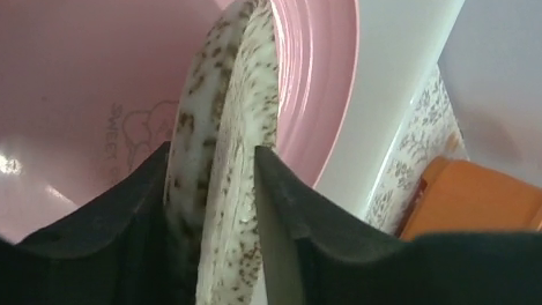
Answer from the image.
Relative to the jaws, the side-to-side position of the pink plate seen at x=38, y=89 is 0.052 m to the left.
